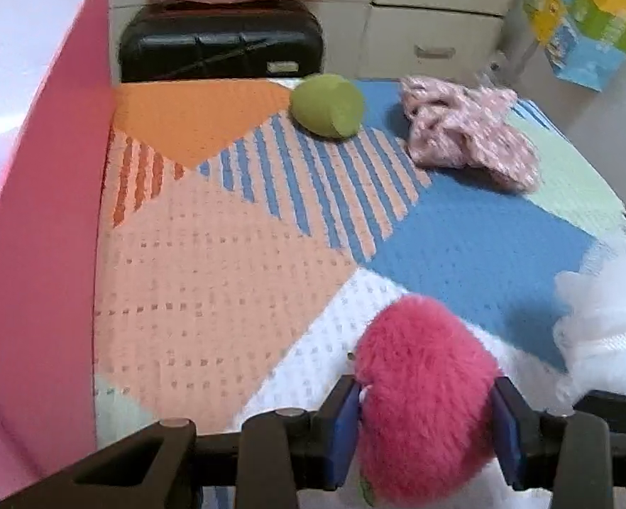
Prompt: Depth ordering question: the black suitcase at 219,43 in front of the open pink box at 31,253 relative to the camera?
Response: nope

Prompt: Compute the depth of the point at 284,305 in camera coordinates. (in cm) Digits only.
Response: 23.9

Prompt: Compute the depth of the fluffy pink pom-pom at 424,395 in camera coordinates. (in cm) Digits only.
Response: 13.9

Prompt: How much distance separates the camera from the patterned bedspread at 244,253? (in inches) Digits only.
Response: 10.2

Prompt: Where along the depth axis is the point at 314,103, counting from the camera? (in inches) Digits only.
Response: 12.9

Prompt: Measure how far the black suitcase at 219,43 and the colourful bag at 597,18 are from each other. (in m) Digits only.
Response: 0.607

